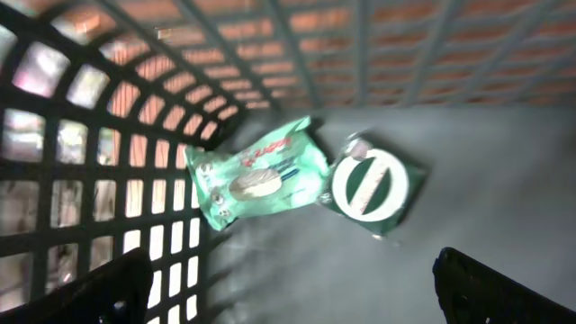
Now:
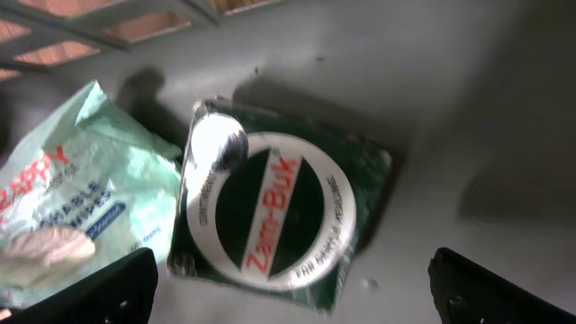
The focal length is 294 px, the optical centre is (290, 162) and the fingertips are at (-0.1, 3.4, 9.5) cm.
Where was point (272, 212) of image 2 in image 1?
[371, 183]
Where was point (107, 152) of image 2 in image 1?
[300, 146]
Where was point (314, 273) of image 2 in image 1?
[381, 217]
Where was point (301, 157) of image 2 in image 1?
[387, 164]
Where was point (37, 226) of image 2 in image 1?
[267, 167]
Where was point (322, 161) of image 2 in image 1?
[396, 166]
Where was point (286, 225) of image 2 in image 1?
[376, 191]
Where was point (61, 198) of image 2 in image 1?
[281, 158]
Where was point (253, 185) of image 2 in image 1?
[364, 170]
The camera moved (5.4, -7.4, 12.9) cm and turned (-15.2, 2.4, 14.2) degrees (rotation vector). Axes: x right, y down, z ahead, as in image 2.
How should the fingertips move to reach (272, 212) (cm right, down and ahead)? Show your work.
Match in image 1: (371, 183)
Lens distortion: small
With the camera's turn undone = (371, 183) rotated by (15.2, -2.4, -14.2) degrees = (353, 86)
Shift in y = 86 - 212 = -126 px
Pixels from centre = 86 - 162 = -76 px
Depth = (focal length × move down - pixels from centre × move ahead) / shift = (294 × (-7.4) - (-76) × 12.9) / (-126) = (-2175.6 - (-980.4)) / (-126) = -1195.2 / (-126) = 9.5 cm
Right of the camera = (x - centre x) × depth / focal length = (272 - 290) × 9.5 / 294 = -0.6 cm
Down from the camera = (y - centre y) × depth / focal length = (212 - 162) × 9.5 / 294 = 1.6 cm
Offset = (right, down, depth) - fingertips = (-0.6, 1.6, 9.5) - (-0.1, 3.4, 9.5) = (-0.5, -1.8, 0.0) cm
If I closed now, would that point be between the fingertips? maybe
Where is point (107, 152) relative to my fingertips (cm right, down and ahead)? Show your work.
Match in image 1: (300, 146)
Lens distortion: small
With the camera's turn undone = (300, 146) rotated by (15.2, -2.4, -14.2) degrees = (273, 65)
Shift in x = 273 - 107 = 166 px
Pixels from centre = 273 - 290 = -17 px
Depth = (focal length × move right - pixels from centre × move ahead) / shift = (294 × 5.4 - (-17) × 12.9) / 166 = (1587.6 - (-219.3)) / 166 = 1806.9 / 166 = 10.9 cm
Right of the camera = (x - centre x) × depth / focal length = (107 - 290) × 10.9 / 294 = -6.8 cm
Down from the camera = (y - centre y) × depth / focal length = (152 - 162) × 10.9 / 294 = -0.4 cm
Offset = (right, down, depth) - fingertips = (-6.8, -0.4, 10.9) - (-0.1, 3.4, 9.5) = (-6.7, -3.8, 1.4) cm
If I closed now, would that point be between the fingertips? no
